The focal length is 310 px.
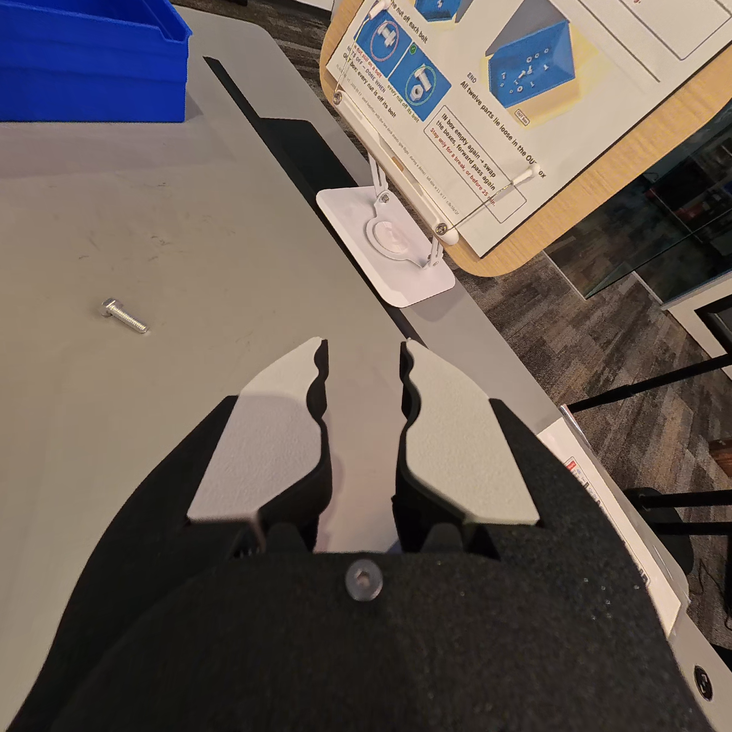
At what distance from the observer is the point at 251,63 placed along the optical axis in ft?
1.796

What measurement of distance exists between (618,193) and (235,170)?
18.070 ft

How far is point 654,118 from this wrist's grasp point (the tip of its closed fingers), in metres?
0.295

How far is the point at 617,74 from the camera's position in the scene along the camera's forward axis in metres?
0.235

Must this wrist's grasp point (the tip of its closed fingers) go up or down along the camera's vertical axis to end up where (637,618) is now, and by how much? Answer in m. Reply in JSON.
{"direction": "down", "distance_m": 0.050}

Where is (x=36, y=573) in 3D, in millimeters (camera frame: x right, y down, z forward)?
(-215, 136, 201)

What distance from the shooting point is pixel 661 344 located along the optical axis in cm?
257.6

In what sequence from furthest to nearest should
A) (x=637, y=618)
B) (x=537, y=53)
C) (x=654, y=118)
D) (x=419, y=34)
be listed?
1. (x=419, y=34)
2. (x=537, y=53)
3. (x=654, y=118)
4. (x=637, y=618)

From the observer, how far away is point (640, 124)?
23.6 cm

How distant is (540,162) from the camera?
273 millimetres

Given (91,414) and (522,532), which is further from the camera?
(91,414)

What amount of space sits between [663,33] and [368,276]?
0.320 m

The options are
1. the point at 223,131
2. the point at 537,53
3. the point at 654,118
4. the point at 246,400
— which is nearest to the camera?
the point at 246,400

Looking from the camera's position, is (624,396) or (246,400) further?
(624,396)

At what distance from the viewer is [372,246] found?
46.7cm

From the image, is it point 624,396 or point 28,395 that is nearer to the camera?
point 28,395

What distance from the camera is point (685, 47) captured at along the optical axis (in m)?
0.215

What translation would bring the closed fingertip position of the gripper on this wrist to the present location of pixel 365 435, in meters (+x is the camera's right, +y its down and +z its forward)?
(0.000, 0.087, 0.194)

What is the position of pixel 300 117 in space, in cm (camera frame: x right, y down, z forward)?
(-11.5, -43.6, 53.9)

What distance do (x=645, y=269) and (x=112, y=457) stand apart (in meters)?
4.481

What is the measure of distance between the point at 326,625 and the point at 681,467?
2.734 m

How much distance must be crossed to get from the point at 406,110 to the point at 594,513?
38.8 cm

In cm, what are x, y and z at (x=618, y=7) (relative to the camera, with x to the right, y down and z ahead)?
(18.7, -26.5, 22.7)

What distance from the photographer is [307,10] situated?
2538 mm

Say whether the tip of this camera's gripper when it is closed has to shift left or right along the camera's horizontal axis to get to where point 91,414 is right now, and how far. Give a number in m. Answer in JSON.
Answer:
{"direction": "left", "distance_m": 0.220}

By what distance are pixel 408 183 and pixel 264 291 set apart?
0.197 meters

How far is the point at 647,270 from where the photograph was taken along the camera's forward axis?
3.263 meters
